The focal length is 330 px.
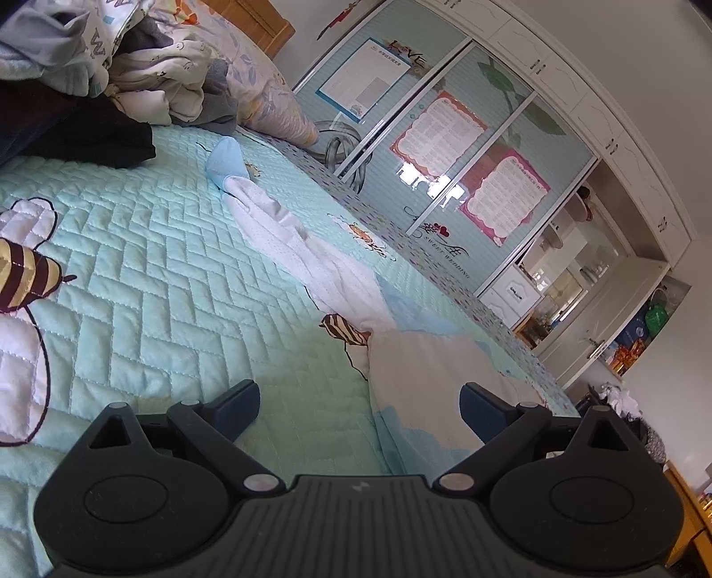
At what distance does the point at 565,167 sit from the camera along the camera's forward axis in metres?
2.081

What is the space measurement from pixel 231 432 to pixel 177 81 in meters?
0.453

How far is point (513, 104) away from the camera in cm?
200.7

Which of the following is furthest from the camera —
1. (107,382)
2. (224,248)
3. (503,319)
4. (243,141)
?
(503,319)

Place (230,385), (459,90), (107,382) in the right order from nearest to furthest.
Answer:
(107,382) < (230,385) < (459,90)

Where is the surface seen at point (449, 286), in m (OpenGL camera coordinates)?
(0.305, 0.080, -1.097)

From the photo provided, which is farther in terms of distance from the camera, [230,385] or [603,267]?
[603,267]

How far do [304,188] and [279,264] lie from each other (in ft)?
1.380

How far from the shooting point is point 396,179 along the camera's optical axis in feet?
7.682

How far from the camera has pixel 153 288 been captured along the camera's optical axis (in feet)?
0.489

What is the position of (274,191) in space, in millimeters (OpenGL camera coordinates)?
(-128, 180, -473)

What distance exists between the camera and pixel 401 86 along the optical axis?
6.826 feet

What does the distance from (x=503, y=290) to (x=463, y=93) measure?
157.9 centimetres

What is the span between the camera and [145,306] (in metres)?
0.136

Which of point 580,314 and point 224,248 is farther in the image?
point 580,314

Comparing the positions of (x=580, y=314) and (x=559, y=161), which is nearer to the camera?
(x=559, y=161)

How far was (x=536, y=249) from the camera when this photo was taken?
2.813 meters

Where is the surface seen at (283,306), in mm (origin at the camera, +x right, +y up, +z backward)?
(-54, 3, -235)

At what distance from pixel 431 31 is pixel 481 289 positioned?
83.81 inches

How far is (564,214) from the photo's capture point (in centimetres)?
261.7

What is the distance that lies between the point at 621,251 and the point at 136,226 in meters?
3.956

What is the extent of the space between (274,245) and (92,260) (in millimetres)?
184

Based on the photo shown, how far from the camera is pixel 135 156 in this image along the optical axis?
0.704 ft
